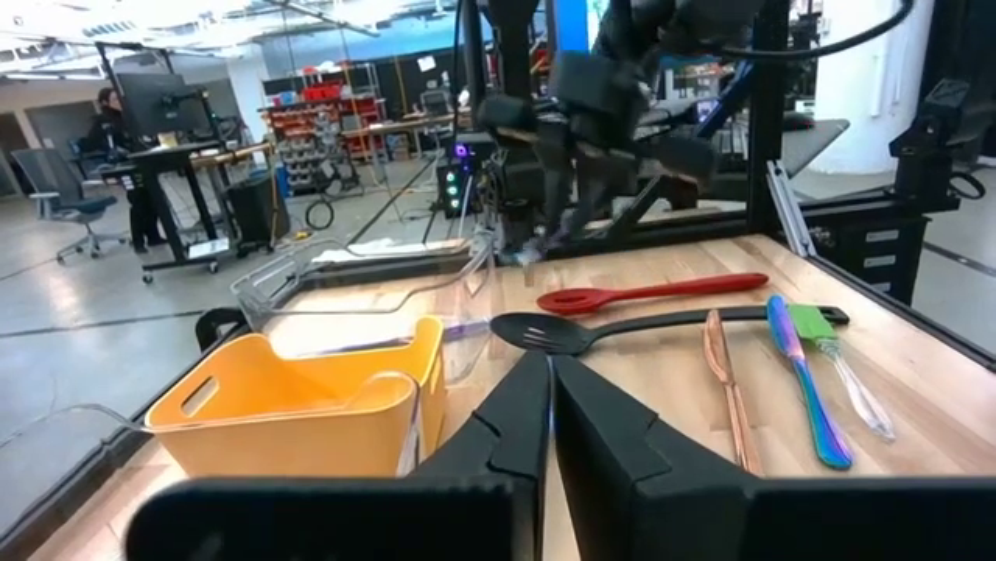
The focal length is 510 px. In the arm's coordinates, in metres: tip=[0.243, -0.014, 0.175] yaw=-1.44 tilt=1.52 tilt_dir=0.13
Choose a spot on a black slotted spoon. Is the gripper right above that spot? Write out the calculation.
Black slotted spoon: pixel (624, 326)
Going straight down, the gripper lands: below the picture
Gap right in the picture ~ 0.085 m
Gap up in the picture ~ 0.348 m
Picture right, in the arm's axes = (cos(yaw), sin(yaw)) = (cos(-1.44), sin(-1.44)) = (0.130, -0.991)
Picture up, in the arm's axes = (-sin(yaw), cos(yaw)) = (0.991, 0.130)
Move = gap right * picture right + gap up * picture up = 0.085 * (0.130, -0.991) + 0.348 * (0.991, 0.130) = (0.356, -0.039) m
New position = tip + move = (0.243, -0.014) + (0.356, -0.039) = (0.599, -0.053) m
Length of the move = sqrt(0.356**2 + (-0.039)**2) = 0.358 m
Lined up (within 0.02 m)? 0.358 >= 0.02, so no
